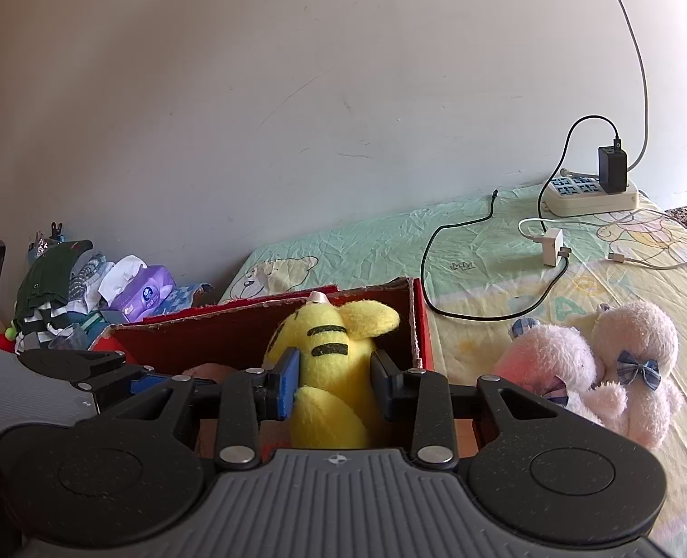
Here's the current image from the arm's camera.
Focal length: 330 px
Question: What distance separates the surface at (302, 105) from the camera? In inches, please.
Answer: About 21.0 in

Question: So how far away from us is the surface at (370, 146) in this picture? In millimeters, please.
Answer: About 564 mm

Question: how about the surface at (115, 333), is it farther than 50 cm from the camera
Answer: No

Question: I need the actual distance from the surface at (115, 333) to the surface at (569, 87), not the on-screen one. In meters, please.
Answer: About 0.780 m

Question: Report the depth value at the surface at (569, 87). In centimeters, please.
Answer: About 44.7 cm

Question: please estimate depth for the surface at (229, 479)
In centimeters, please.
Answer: About 4.7 cm

